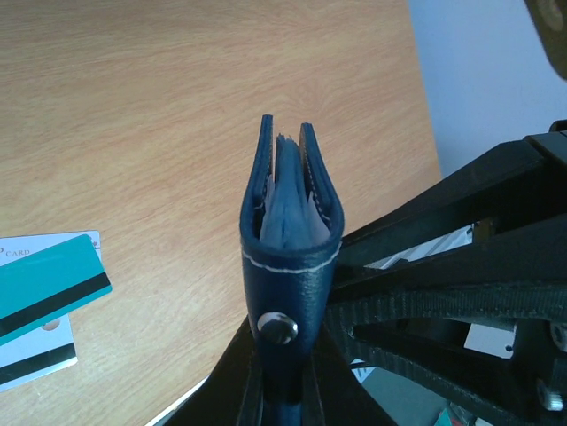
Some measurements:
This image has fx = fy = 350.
3D dist the spot at pixel 241,279 to the spot at pixel 267,153:
0.296 m
the spot at pixel 350,290 depth:
0.099 m
direct distance the spot at pixel 227,370–the spot at pixel 350,290:
0.046 m
closer: the spot at pixel 105,327 or the spot at pixel 267,153:
The spot at pixel 267,153
nearer item, the spot at pixel 291,175 vs the spot at pixel 241,279:
The spot at pixel 291,175
depth at the spot at pixel 227,370:
0.064 m
